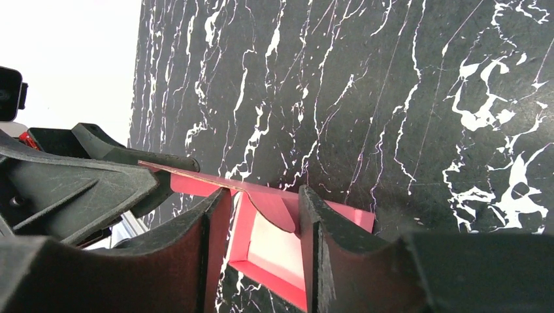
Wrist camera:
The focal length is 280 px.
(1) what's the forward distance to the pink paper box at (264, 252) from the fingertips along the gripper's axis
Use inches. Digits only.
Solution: 1.0
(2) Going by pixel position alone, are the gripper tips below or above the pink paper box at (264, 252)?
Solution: above
